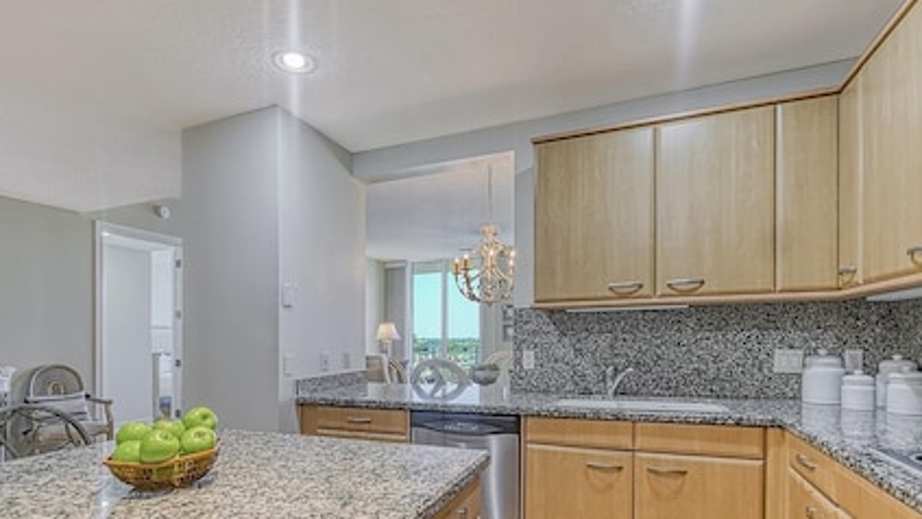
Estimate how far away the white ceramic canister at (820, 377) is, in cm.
235.4
